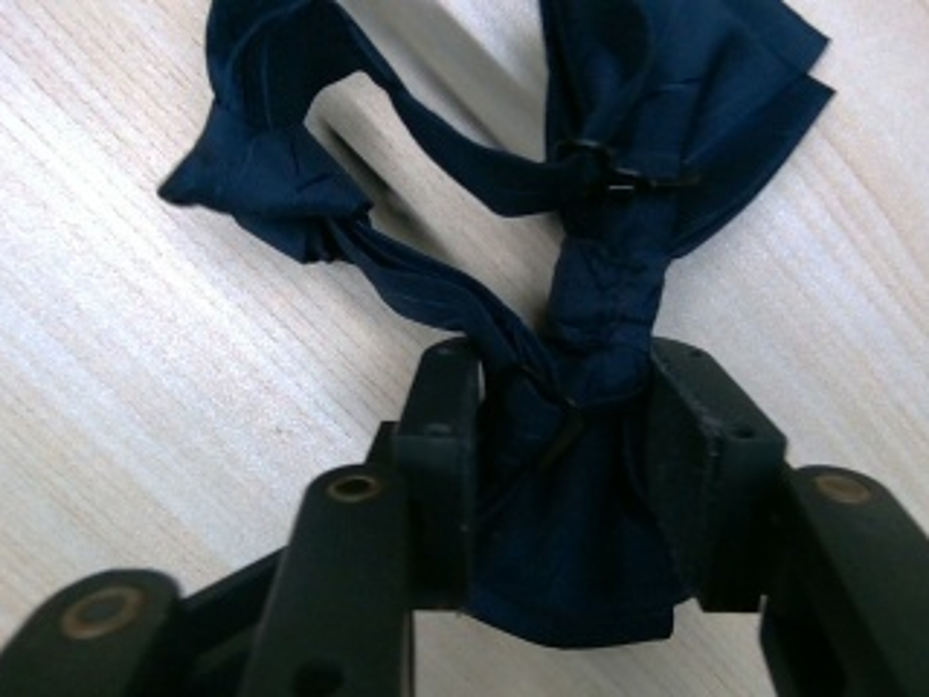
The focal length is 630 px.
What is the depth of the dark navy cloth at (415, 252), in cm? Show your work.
Physical span ≈ 6.8 cm
Edges: (166, 181), (652, 320)
Span in the image = √((652 - 166)² + (320 - 181)²) = 505 px
Depth = focal length · physical span / span in the image = 630 · 6.8 / 505 = 8.5 cm
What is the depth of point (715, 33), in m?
0.088
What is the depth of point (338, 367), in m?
0.111
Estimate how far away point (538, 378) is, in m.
0.089
